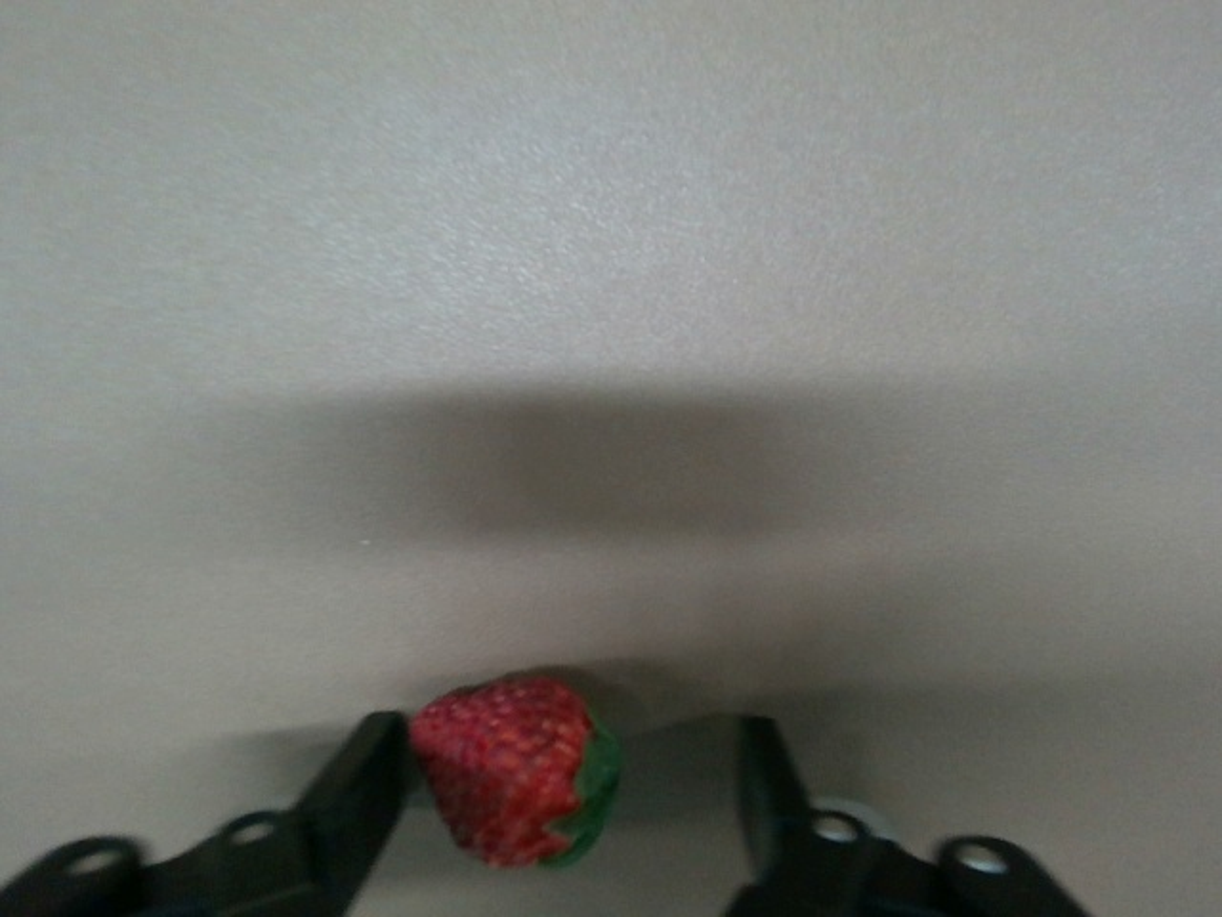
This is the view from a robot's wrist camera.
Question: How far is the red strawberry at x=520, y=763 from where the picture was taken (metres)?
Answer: About 0.125 metres

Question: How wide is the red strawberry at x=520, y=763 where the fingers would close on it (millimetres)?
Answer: About 32 millimetres

